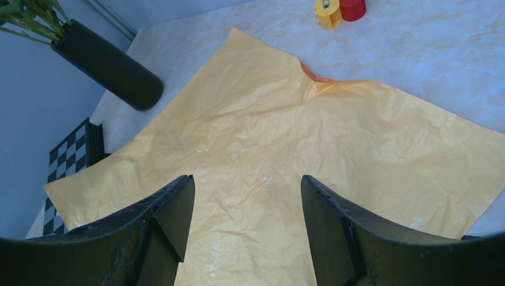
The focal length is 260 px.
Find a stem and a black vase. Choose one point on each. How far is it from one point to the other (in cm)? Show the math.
Stem: pixel (16, 34), depth ≈ 44.4 cm
Black vase: pixel (83, 47), depth ≈ 48.2 cm
Offset across the image ≈ 9.1 cm
Depth offset = 48.2 - 44.4 = 3.8 cm
Straight-line distance = √(offset across the image² + depth offset²) = √(9.1² + 3.8²) = 9.9 cm
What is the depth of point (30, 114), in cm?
67.3
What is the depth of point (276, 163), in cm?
38.9
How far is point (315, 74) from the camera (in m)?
0.430
